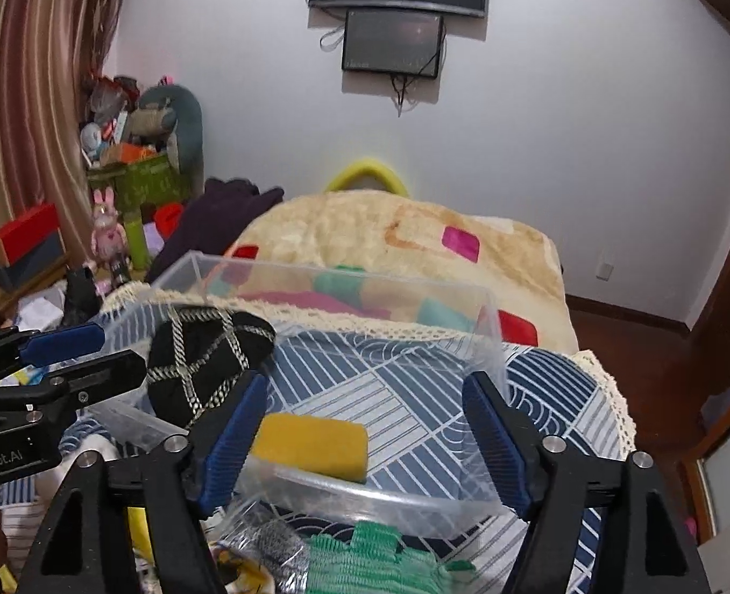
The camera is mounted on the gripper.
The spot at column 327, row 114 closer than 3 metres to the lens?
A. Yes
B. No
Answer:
A
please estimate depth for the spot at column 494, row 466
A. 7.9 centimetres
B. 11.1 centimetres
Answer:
A
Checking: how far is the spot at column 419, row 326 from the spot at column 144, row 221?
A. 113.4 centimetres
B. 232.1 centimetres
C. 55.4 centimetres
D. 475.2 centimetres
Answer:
A
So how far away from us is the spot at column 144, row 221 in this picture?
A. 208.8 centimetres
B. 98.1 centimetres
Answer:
B
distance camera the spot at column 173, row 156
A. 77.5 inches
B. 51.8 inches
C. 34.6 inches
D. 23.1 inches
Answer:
B
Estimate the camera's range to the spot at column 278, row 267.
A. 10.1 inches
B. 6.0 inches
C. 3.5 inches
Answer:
A
